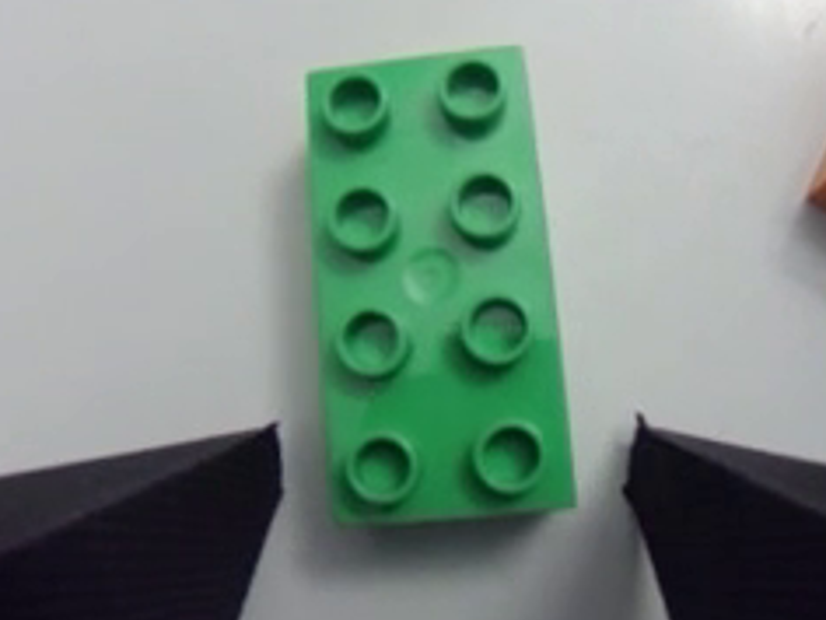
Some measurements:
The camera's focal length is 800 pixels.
What size is the long green plastic brick along its longest edge in centimetres? Reply in plain English.
Answer: About 6.2 cm, I think.
Tell me how wide the long green plastic brick is. [centimetres] Reply in plain English.
Answer: The long green plastic brick: about 3.1 cm.
